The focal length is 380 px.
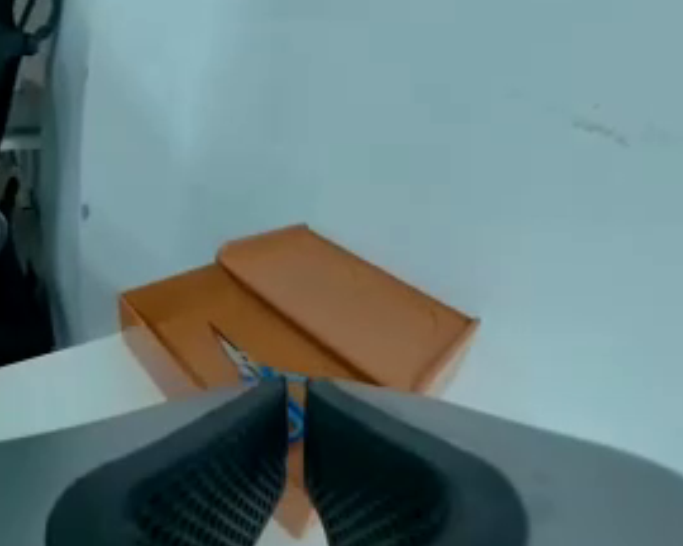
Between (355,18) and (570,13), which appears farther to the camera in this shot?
(355,18)

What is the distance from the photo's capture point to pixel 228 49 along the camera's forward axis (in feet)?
1.783

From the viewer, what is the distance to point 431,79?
0.379m

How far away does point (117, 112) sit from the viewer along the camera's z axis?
1.751 ft

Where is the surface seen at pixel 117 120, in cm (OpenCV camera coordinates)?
(-37.9, -24.8, 54.0)

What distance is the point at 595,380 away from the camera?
36.3 cm

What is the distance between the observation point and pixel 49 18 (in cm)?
55.5

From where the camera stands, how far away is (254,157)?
0.567 meters

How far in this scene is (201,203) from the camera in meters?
0.680

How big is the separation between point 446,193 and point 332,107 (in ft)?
0.609

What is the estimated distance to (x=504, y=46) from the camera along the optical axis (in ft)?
1.069

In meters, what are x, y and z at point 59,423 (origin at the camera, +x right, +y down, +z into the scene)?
(-0.225, 0.136, 0.267)

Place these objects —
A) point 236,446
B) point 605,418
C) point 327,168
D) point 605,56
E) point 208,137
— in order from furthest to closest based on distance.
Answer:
point 208,137, point 327,168, point 605,418, point 605,56, point 236,446

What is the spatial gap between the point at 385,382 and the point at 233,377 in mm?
143

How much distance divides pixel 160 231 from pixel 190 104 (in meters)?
0.264

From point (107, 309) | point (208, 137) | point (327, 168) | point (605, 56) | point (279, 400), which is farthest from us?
point (107, 309)

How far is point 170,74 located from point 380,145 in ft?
1.353

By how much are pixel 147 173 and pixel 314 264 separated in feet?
1.336

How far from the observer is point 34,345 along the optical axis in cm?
81.4

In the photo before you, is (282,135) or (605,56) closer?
(605,56)

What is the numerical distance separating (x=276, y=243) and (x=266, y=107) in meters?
0.225

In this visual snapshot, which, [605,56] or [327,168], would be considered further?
[327,168]

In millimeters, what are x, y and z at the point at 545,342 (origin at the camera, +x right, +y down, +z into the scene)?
(209, 77, 385)
